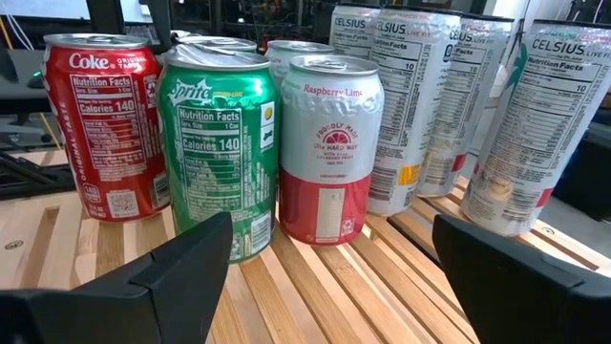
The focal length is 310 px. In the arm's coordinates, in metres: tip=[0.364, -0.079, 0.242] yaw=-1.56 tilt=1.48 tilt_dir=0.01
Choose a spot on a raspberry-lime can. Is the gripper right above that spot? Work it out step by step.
Raspberry-lime can: pixel (328, 143)
Going straight down, the gripper lands: below the picture
Offset right in the picture ≈ -0.001 m
Offset up in the picture ≈ 0.078 m
Picture right, in the arm's axes = (cos(yaw), sin(yaw)) = (cos(-1.56), sin(-1.56)) = (0.011, -1.000)
Picture up, in the arm's axes = (-sin(yaw), cos(yaw)) = (1.000, 0.011)
Move = offset right × picture right + offset up × picture up = -0.001 × (0.011, -1.000) + 0.078 × (1.000, 0.011) = (0.078, 0.002) m
Goal = tip + move = (0.364, -0.079) + (0.078, 0.002) = (0.442, -0.077) m
Length of the move = √(0.078² + 0.002²) = 0.078 m
Lined up (within 0.02 m)? 0.078 ≥ 0.02, so no
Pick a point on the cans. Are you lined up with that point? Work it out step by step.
Cans: pixel (328, 238)
Going straight down, the gripper lands: below the picture
Offset right in the picture ≈ 0.006 m
Offset up in the picture ≈ 0.082 m
Picture right, in the arm's axes = (cos(yaw), sin(yaw)) = (cos(-1.56), sin(-1.56)) = (0.011, -1.000)
Picture up, in the arm's axes = (-sin(yaw), cos(yaw)) = (1.000, 0.011)
Move = offset right × picture right + offset up × picture up = 0.006 × (0.011, -1.000) + 0.082 × (1.000, 0.011) = (0.082, -0.005) m
Goal = tip + move = (0.364, -0.079) + (0.082, -0.005) = (0.446, -0.084) m
Length of the move = √(0.082² + (-0.005)²) = 0.082 m
Lined up (within 0.02 m)? 0.082 ≥ 0.02, so no
